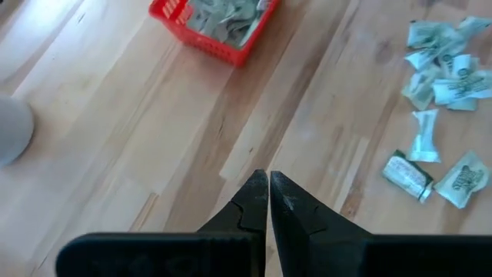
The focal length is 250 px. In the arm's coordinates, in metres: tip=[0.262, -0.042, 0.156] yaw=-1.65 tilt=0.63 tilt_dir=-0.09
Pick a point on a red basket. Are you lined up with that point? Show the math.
Red basket: pixel (173, 19)
Going straight down, the gripper lands at: (256, 201)
Gap right in the image ≈ -0.093 m
Gap up in the image ≈ 0.196 m
Image right, in the arm's axes = (cos(yaw), sin(yaw)) = (cos(-1.65), sin(-1.65)) = (-0.079, -0.997)
Image up, in the arm's axes = (-sin(yaw), cos(yaw)) = (0.997, -0.079)
Move = gap right × image right + gap up × image up = -0.093 × (-0.079, -0.997) + 0.196 × (0.997, -0.079) = (0.203, 0.077) m
Target = tip + move = (0.262, -0.042) + (0.203, 0.077) = (0.465, 0.035) m
Distance to move = √(0.203² + 0.077²) = 0.217 m
Lined up (within 0.02 m)? 0.217 ≥ 0.02, so no
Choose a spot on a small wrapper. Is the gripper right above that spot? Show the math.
Small wrapper: pixel (465, 180)
Going straight down, the gripper lands at: (256, 201)
Gap right in the image ≈ 0.222 m
Gap up in the image ≈ 0.021 m
Image right, in the arm's axes = (cos(yaw), sin(yaw)) = (cos(-1.65), sin(-1.65)) = (-0.079, -0.997)
Image up, in the arm's axes = (-sin(yaw), cos(yaw)) = (0.997, -0.079)
Move = gap right × image right + gap up × image up = 0.222 × (-0.079, -0.997) + 0.021 × (0.997, -0.079) = (0.003, -0.223) m
Target = tip + move = (0.262, -0.042) + (0.003, -0.223) = (0.265, -0.265) m
Distance to move = √(0.003² + (-0.223)²) = 0.223 m
Lined up (within 0.02 m)? 0.223 ≥ 0.02, so no
